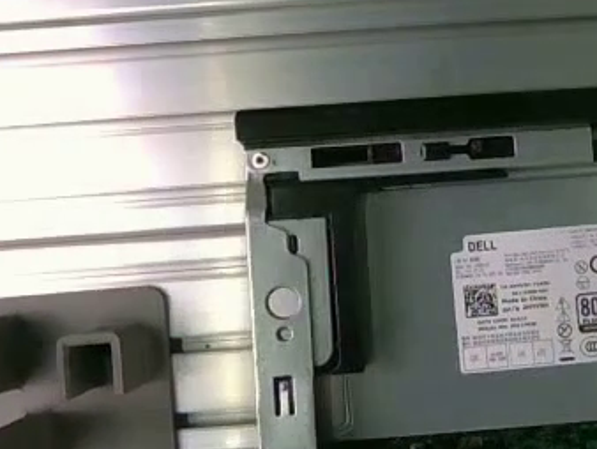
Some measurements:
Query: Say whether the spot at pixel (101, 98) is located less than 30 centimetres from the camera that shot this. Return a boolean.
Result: False
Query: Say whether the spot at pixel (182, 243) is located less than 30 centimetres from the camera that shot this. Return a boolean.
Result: False
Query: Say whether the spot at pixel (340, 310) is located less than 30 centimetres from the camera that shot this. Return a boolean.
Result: True
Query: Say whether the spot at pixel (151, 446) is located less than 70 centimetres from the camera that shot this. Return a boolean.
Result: True
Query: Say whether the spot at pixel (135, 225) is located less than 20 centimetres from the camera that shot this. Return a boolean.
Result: False
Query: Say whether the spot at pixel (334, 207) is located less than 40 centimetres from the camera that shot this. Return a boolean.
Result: True
